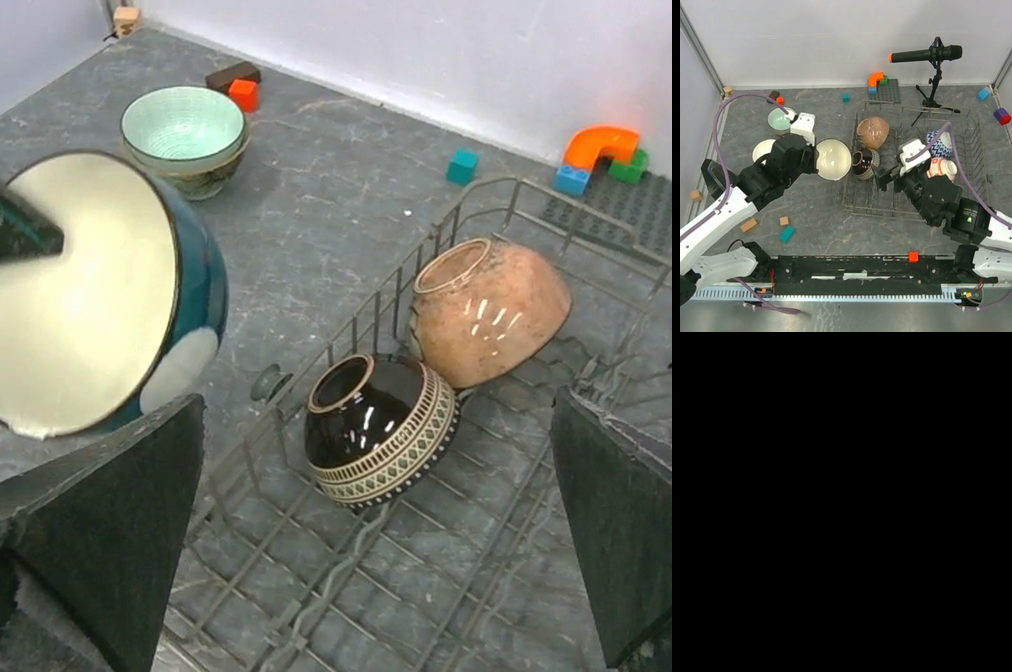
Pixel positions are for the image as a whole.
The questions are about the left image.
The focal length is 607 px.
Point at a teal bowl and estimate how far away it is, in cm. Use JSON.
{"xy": [78, 316], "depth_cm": 26.1}
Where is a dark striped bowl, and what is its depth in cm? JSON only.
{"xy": [381, 428], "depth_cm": 36.4}
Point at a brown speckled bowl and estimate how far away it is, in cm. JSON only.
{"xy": [492, 313], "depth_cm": 40.3}
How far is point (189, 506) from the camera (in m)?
0.14
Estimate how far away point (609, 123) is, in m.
0.64
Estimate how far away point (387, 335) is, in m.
0.53
